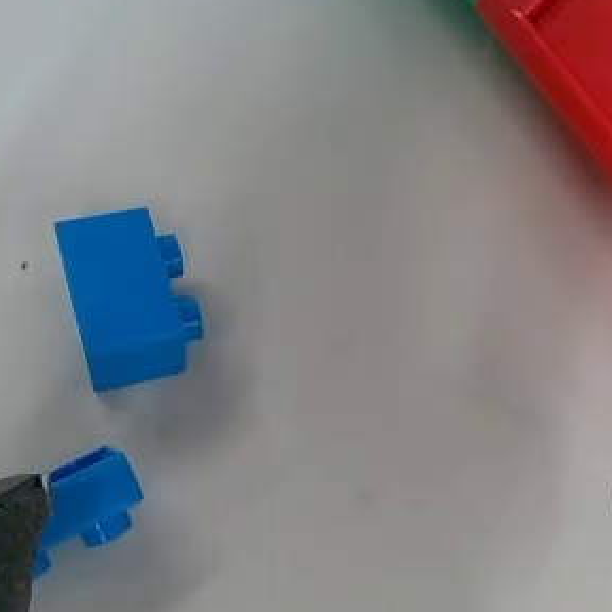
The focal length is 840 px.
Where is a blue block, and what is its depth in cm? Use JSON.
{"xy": [137, 326], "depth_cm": 15.6}
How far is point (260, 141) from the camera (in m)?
0.21
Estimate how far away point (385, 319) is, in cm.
18.6
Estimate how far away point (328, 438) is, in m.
0.17
